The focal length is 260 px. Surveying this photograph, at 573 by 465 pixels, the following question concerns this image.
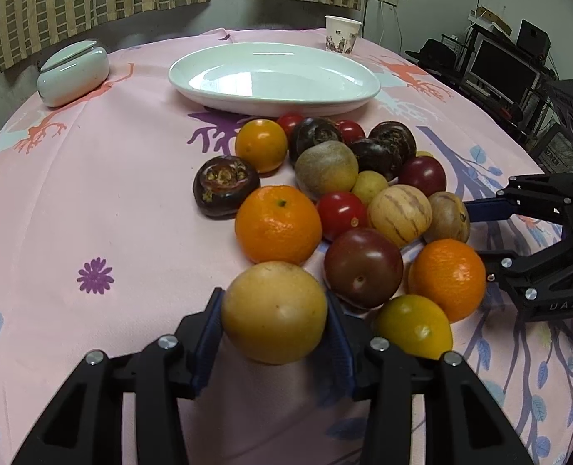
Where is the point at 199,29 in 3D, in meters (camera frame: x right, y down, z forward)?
(-0.337, -0.821, 0.745)

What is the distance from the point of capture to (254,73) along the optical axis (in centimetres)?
29.8

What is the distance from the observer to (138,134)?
0.20m

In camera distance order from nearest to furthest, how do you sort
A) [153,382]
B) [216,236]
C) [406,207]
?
[153,382] < [406,207] < [216,236]

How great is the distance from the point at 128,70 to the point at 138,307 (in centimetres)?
41.7

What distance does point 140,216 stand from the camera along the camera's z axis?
0.15m

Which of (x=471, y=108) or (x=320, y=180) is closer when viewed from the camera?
(x=320, y=180)

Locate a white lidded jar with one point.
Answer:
(73, 72)

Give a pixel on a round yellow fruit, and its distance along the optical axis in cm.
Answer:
[275, 313], 9.2 cm

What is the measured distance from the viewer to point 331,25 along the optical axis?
368 millimetres

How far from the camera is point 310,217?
0.12 metres

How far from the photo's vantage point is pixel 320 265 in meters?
0.14

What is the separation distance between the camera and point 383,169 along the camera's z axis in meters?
0.16

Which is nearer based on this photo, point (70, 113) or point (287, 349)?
point (287, 349)

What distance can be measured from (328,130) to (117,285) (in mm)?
171

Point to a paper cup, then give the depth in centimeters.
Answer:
[342,33], 37.2 centimeters

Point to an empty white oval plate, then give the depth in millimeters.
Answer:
(273, 78), 290 millimeters

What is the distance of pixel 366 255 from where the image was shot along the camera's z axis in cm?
11.1

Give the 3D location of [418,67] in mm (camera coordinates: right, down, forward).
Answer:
(316, -382, 448)

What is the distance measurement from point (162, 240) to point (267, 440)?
12.3cm

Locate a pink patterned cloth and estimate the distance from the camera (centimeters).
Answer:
(86,215), 14.2 centimeters

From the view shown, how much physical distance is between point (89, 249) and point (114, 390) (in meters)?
0.11
